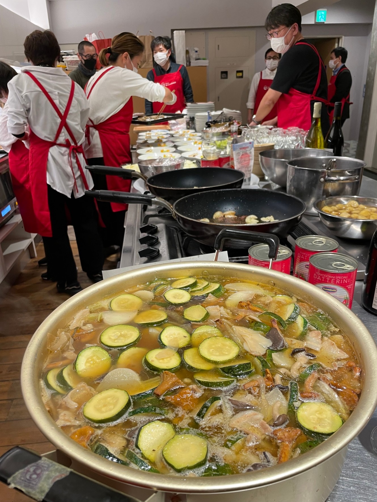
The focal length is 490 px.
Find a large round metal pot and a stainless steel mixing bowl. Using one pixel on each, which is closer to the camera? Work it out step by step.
Large round metal pot: pixel (323, 179), depth ≈ 136.9 cm
Stainless steel mixing bowl: pixel (281, 160), depth ≈ 156.8 cm
Depths: 136.9 < 156.8
Closer to the camera: large round metal pot
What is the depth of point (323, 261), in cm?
101.3
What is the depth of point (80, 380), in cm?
84.2
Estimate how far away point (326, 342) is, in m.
0.872
